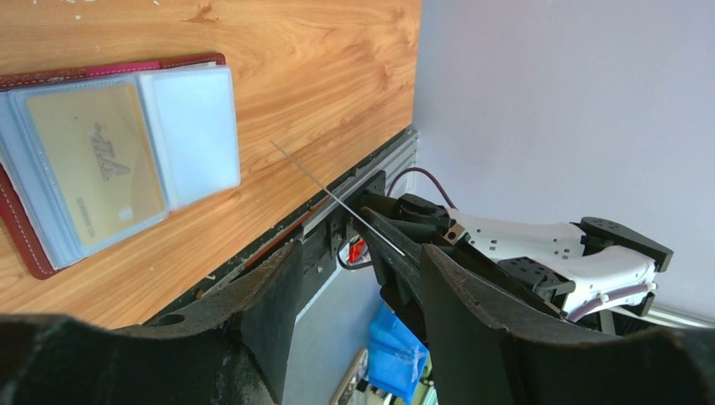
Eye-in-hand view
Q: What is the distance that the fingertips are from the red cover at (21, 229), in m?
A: 0.176 meters.
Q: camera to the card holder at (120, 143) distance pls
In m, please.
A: 0.213 meters.
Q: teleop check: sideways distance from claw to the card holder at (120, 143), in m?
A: Left: 0.143 meters.
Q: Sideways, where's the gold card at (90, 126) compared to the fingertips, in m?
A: Left: 0.148 meters.
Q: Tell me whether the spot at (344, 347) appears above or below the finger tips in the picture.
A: Below.
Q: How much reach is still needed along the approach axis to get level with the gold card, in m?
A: 0.077 meters.
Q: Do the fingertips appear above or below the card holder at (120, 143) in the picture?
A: Below.
